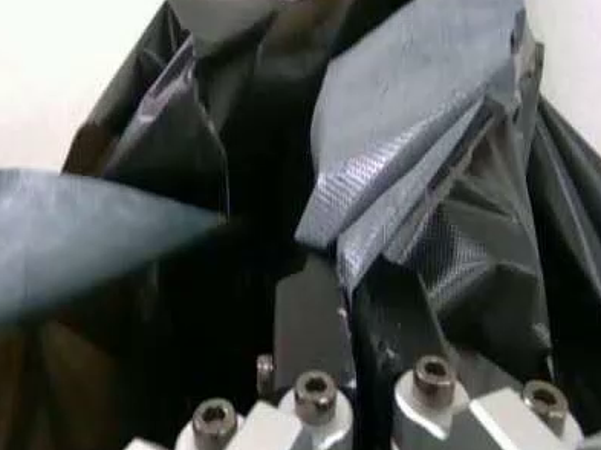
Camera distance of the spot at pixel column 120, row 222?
15.5 centimeters.
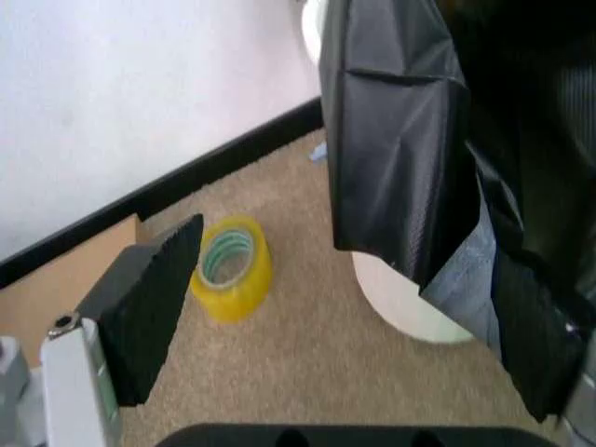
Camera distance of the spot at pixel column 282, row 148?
61.6 centimeters.
